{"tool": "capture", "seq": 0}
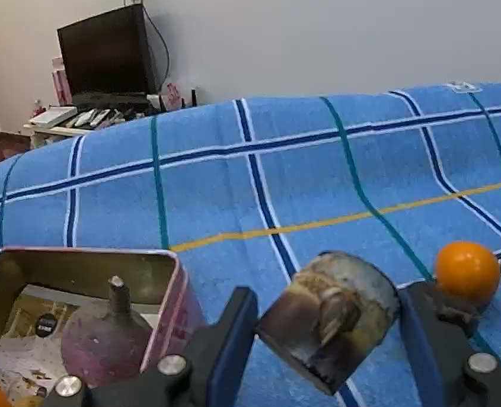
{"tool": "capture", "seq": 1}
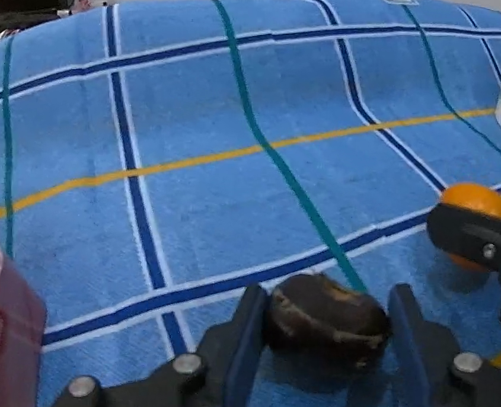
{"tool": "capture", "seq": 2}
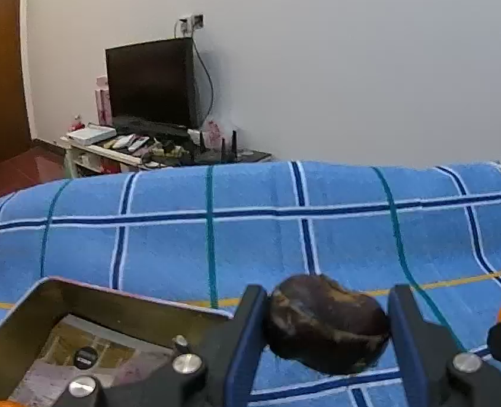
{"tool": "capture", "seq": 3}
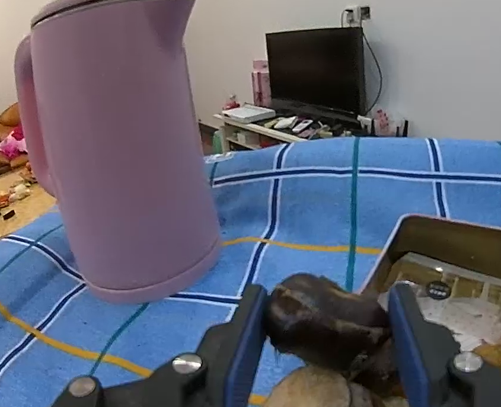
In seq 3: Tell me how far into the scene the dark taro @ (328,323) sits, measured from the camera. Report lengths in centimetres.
About 9.8 cm.

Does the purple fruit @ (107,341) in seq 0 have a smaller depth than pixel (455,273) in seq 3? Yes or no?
Yes.

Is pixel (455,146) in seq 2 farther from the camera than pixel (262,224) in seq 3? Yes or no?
Yes.

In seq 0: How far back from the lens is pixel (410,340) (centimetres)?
About 9.2 cm.

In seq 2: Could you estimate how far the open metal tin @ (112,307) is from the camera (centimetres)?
About 21.6 cm.

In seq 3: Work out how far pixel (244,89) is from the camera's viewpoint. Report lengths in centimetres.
About 280.5 cm.

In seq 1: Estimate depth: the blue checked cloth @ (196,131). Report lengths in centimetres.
About 21.5 cm.

